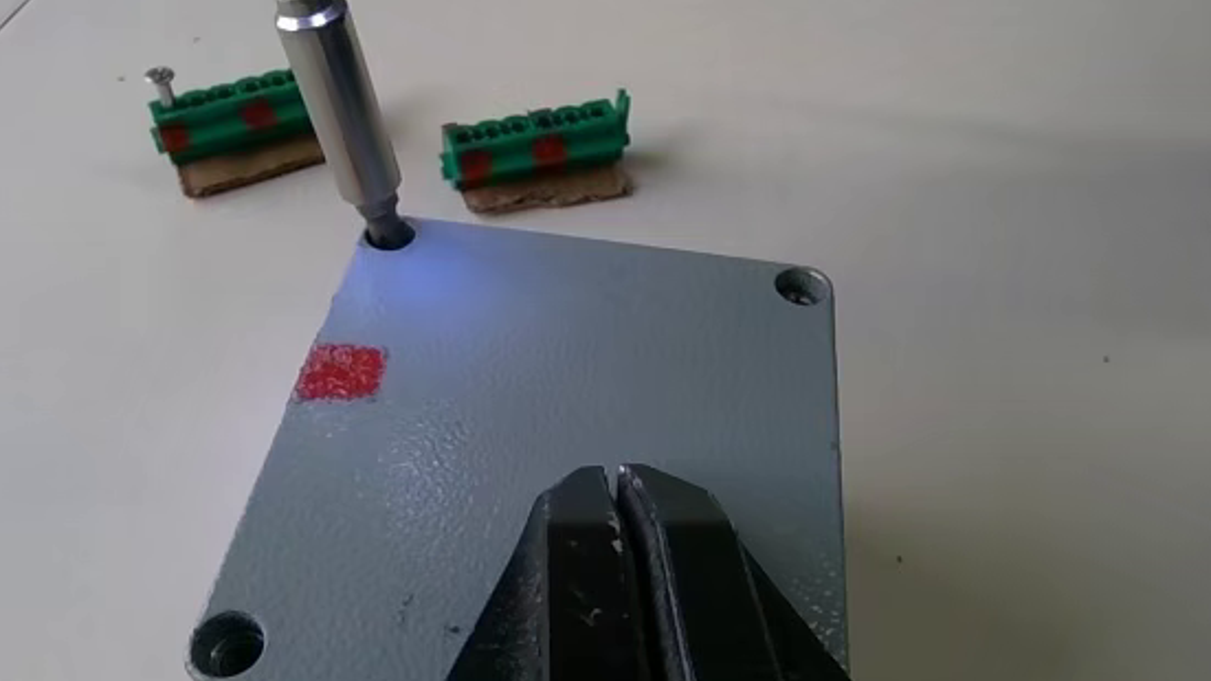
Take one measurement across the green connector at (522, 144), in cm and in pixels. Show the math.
Real span ~ 4.6 cm
Opposite edges: (442, 160), (625, 124)
Span in the image = sqrt((625 - 442)**2 + (160 - 124)**2) = 187 px
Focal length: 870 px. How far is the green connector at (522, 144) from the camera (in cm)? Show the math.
Distance = focal length * real span / span in the image = 870 * 4.6 / 187 = 21.4 cm
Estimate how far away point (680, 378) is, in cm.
11.6
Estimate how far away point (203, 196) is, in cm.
20.8
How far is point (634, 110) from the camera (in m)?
0.235
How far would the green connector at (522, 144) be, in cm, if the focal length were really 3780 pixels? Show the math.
Distance = focal length * real span / span in the image = 3780 * 4.6 / 187 = 93.0 cm
